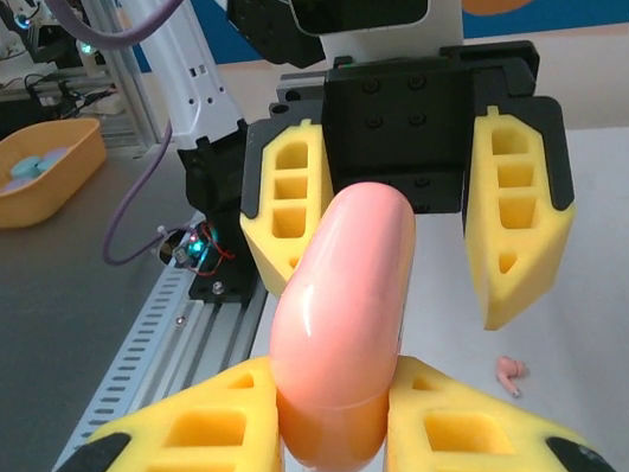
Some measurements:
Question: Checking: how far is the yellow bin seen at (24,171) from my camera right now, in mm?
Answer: 761 mm

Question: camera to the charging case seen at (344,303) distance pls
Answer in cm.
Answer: 7.2 cm

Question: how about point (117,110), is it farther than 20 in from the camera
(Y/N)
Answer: Y

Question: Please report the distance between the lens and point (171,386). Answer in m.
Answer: 0.423 m

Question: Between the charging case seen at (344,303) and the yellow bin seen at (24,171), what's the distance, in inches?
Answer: 33.3 in

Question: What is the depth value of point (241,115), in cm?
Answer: 46.3 cm

